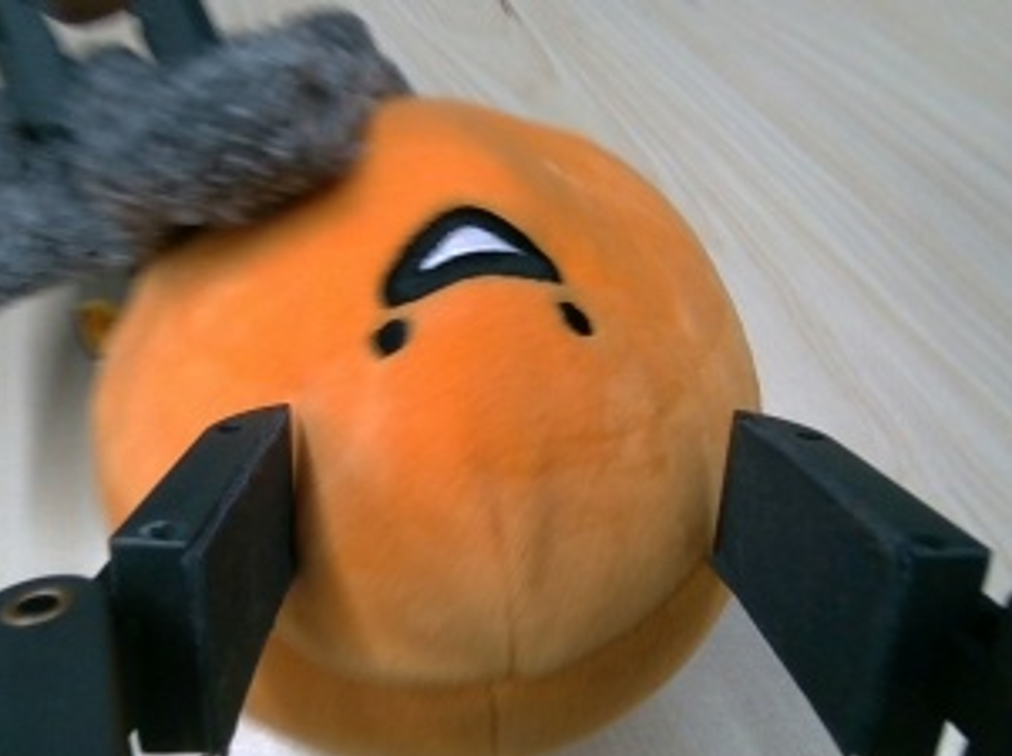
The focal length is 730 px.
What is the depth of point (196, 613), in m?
0.064
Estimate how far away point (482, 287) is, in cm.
9.2
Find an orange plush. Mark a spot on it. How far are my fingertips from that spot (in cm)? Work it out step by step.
Where the fingertips would meet: at (494, 445), depth: about 11.2 cm
Orange plush: at (475, 307), depth: about 9.0 cm
Ahead = object depth - fingertip depth = 9.0 - 11.2 = -2.2 cm
Right of the fingertips: about -0.4 cm
Down from the fingertips: about -1.8 cm
Total distance = sqrt(ahead^2 + right^2 + down^2) = sqrt((-2.2)^2 + (-0.4)^2 + (-1.8)^2) = 2.9 cm
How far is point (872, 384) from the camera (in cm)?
20.6
